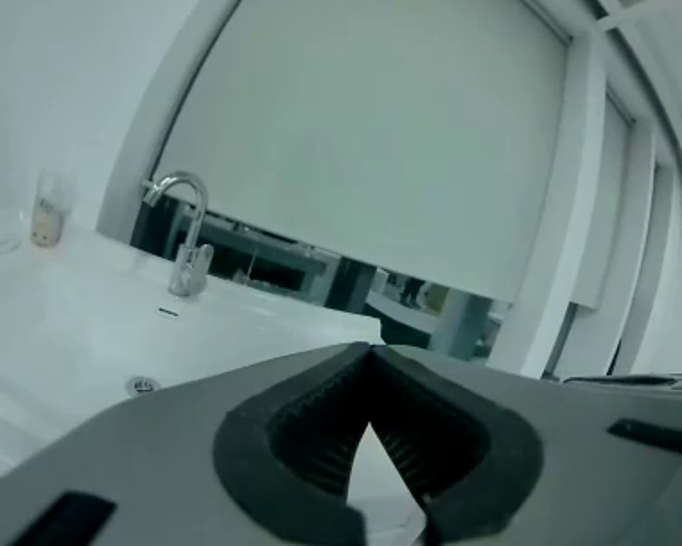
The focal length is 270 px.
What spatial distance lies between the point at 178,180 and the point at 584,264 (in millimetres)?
2013

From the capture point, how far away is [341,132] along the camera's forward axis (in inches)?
30.99

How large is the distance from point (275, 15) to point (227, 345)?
0.97 m

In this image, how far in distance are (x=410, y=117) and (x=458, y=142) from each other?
8.96 inches

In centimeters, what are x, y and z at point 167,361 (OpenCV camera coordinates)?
(-33.7, 18.4, 49.6)

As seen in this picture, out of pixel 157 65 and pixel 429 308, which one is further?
pixel 429 308

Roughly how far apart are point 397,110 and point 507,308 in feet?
3.48

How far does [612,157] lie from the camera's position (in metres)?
1.23

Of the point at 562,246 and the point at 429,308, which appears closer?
the point at 562,246

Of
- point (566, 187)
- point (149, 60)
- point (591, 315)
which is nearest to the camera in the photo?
point (149, 60)

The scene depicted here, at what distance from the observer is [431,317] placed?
1.79 meters

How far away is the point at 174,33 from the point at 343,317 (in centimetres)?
86.5

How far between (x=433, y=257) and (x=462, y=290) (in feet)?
0.70

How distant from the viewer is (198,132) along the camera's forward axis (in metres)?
0.69

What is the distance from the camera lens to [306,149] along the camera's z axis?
779mm

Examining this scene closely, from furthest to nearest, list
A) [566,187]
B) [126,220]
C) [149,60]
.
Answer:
[566,187] → [126,220] → [149,60]

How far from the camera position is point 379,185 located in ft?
2.83

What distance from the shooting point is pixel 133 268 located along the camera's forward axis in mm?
559

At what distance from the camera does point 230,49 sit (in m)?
0.63

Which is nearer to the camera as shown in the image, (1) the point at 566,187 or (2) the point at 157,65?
(2) the point at 157,65

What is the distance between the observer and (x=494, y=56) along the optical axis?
82.9cm

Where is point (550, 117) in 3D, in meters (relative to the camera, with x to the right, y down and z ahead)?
(1.060, -0.742, 0.982)

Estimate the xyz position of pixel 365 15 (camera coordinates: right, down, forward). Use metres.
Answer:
(0.069, -0.896, 0.680)
